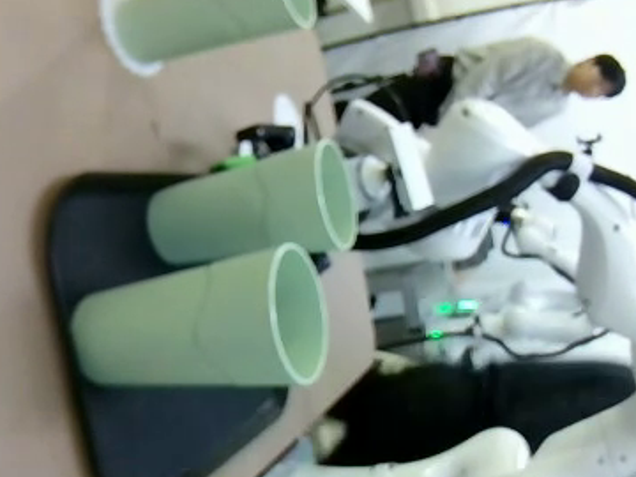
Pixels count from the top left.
Suppose the arm on whichever side of the frame is closer handles the black tray at (156, 439). Is that the left-side arm?
yes
Which side border of the image, left or right, has less space between it and the black tray at (156, 439)?
left
